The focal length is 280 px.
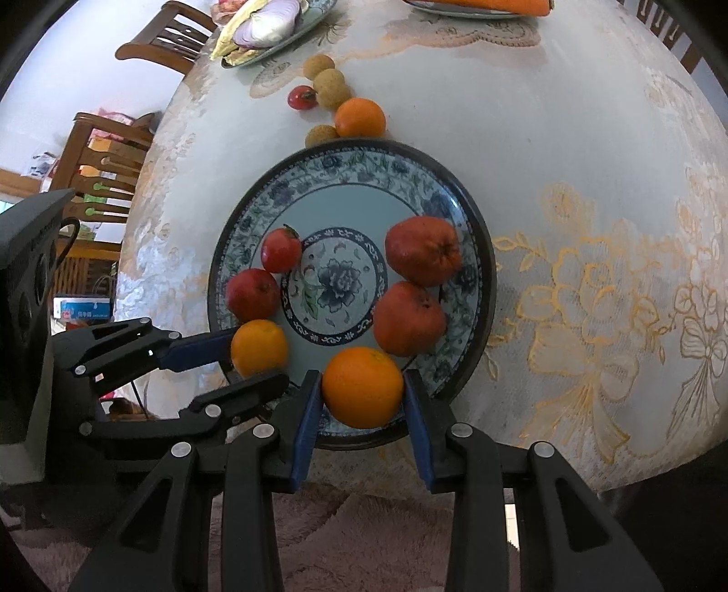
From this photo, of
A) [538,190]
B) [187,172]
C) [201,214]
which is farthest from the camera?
[187,172]

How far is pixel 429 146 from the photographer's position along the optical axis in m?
0.150

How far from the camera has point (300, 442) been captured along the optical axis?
76mm

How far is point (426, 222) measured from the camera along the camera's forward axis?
115 millimetres

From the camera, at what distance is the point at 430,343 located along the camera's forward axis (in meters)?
0.116

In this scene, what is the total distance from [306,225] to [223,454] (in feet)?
0.448

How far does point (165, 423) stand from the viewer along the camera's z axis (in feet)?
0.279

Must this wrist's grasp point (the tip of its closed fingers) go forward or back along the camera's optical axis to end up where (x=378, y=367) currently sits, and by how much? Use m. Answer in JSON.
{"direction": "back", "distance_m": 0.021}

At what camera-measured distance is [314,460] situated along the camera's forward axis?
160 mm

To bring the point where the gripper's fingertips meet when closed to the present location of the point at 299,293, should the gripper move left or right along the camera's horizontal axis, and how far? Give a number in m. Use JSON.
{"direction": "left", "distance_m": 0.040}

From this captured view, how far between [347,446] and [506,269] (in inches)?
4.79

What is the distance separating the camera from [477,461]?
63mm

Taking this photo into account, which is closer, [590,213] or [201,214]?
[590,213]

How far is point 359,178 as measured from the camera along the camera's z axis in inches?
6.06

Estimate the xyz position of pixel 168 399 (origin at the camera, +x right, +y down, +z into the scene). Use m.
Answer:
(-0.200, 0.095, 0.222)

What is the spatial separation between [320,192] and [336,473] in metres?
0.178

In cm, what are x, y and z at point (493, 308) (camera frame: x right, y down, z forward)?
(5.6, 0.1, 11.3)

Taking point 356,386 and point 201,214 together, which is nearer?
point 356,386

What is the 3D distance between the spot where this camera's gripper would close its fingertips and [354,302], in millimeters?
45

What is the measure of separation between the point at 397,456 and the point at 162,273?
276 millimetres

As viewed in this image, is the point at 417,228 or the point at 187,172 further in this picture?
the point at 187,172

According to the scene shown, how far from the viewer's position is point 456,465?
0.068 metres

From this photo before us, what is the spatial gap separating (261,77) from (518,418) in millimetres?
385

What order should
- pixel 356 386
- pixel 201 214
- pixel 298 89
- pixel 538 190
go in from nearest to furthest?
pixel 356 386
pixel 538 190
pixel 298 89
pixel 201 214

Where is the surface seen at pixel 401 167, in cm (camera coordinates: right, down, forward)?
(2.0, -7.6, 14.0)

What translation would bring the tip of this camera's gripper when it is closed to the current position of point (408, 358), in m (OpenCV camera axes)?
(0.021, -0.010, 0.009)

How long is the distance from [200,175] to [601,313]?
34.6 cm
